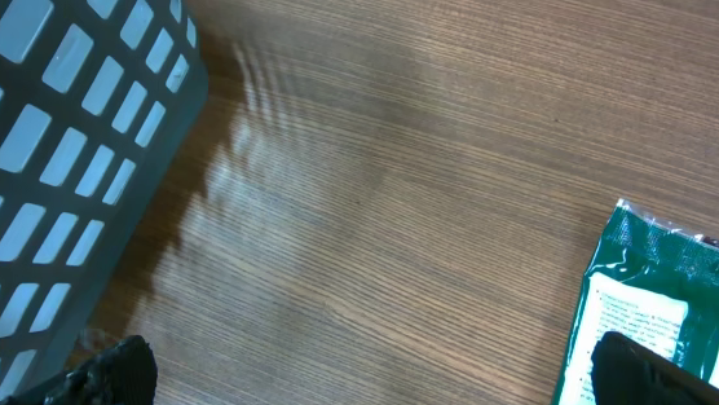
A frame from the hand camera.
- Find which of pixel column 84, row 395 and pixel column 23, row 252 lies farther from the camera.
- Pixel column 23, row 252
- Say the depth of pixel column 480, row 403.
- 0.23 m
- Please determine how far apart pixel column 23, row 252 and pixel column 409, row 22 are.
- 0.26 m
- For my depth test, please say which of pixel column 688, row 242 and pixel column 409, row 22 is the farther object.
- Pixel column 409, row 22
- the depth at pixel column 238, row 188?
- 0.28 m
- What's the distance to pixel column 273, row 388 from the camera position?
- 0.25 m
